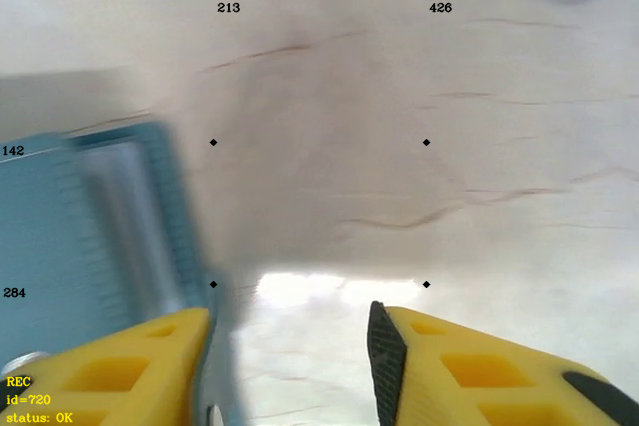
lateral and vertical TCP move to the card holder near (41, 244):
Left 5.5 centimetres, up 1.6 centimetres.
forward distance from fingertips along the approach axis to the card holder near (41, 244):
0.8 centimetres.
